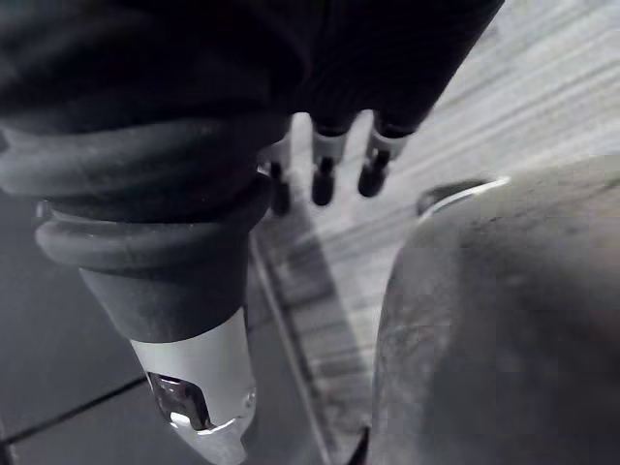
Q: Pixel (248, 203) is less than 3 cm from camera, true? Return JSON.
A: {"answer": false}
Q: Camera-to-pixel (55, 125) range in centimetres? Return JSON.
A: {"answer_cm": 4.2}
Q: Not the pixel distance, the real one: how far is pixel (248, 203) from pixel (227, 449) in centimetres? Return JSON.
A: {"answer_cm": 6.6}
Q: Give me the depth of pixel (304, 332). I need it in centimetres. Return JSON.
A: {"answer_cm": 73.5}
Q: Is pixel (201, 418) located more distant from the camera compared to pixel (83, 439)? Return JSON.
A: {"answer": false}
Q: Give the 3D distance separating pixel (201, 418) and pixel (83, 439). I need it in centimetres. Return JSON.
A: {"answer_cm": 25.6}
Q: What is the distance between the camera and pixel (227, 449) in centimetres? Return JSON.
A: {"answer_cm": 7.9}
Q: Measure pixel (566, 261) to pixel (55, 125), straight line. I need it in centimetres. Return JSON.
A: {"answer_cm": 16.5}
